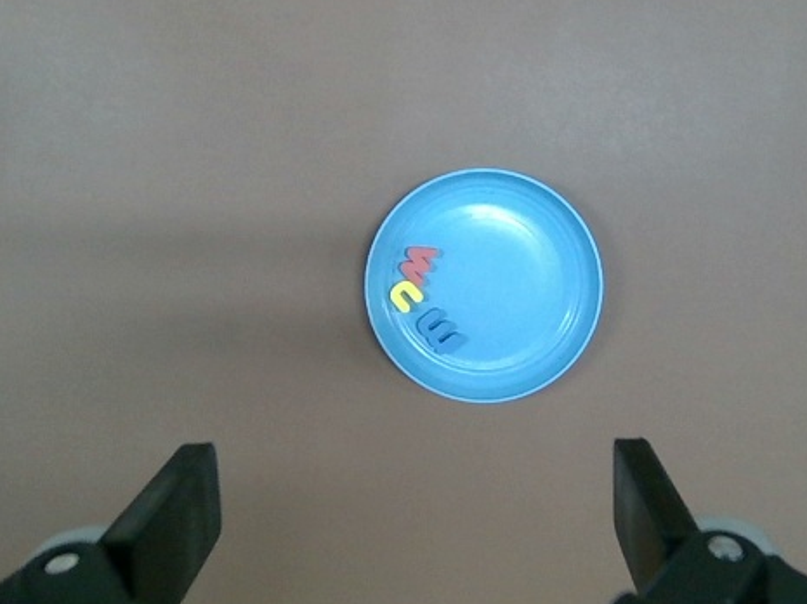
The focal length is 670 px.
Is the gripper to the left of the blue plate located at (x=511, y=256) in the image? (yes/no) Yes.
Project the fingertip-to-blue plate located at (x=511, y=256) vector onto the approach axis: how long is it? 40.9 cm.
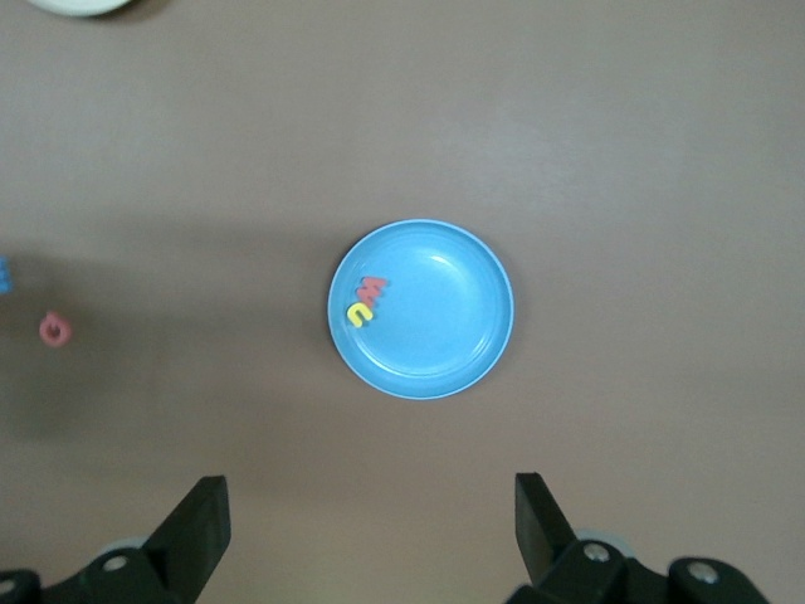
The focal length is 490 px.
Is the gripper to the left of the blue plate located at (x=453, y=334) in the image? (yes/no) Yes.
Project the fingertip-to-blue plate located at (x=453, y=334) vector onto the approach axis: how long is it? 37.6 cm.
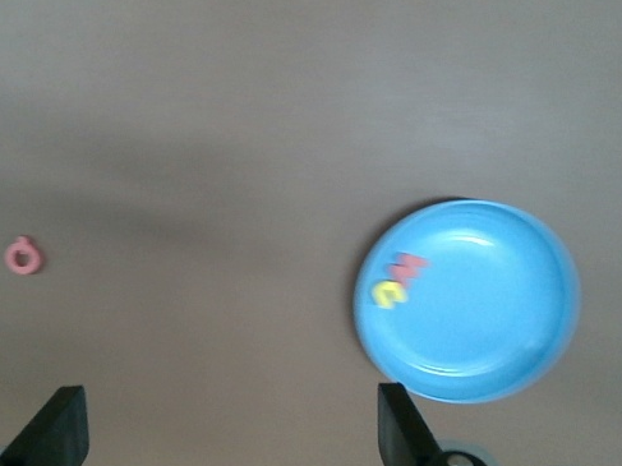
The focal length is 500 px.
Is the gripper to the left of the blue plate located at (x=493, y=312) in the image? (yes/no) Yes.
Project the fingertip-to-blue plate located at (x=493, y=312) vector onto the approach axis: how long is it? 30.1 cm.
